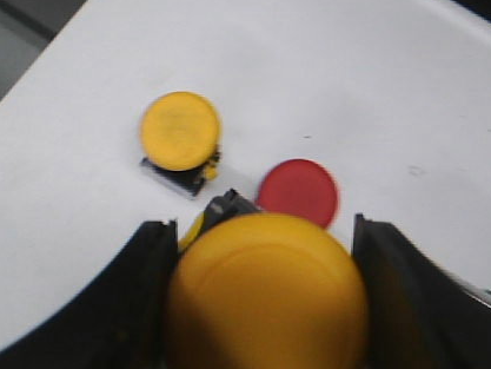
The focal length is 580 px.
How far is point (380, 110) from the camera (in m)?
0.360
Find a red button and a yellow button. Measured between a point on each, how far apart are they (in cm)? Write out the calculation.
Red button: pixel (299, 188), depth ≈ 26.2 cm
Yellow button: pixel (181, 120), depth ≈ 26.6 cm
Difference across the image ≈ 6.2 cm
Depth difference = 26.6 − 26.2 = 0.4 cm
Total distance = √(difference across the image² + depth difference²) = √(6.2² + 0.4²) = 6.2 cm
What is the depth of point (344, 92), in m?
0.362
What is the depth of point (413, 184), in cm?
34.8
